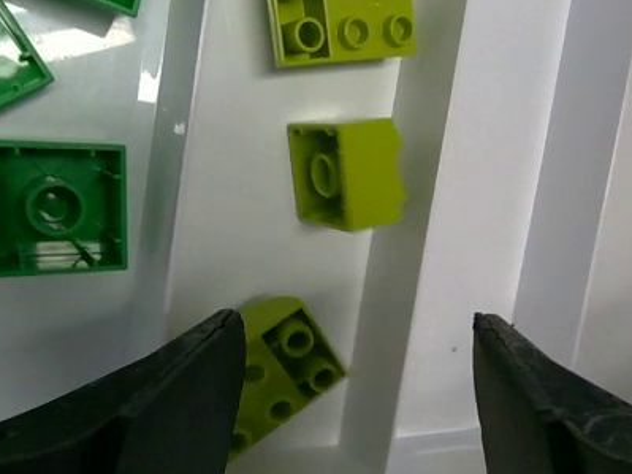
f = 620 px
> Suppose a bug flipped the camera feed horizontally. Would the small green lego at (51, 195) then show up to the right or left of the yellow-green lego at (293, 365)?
right
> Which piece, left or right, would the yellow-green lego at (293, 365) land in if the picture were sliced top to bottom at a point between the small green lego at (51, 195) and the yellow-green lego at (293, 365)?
right
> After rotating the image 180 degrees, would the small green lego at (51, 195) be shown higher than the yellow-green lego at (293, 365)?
no
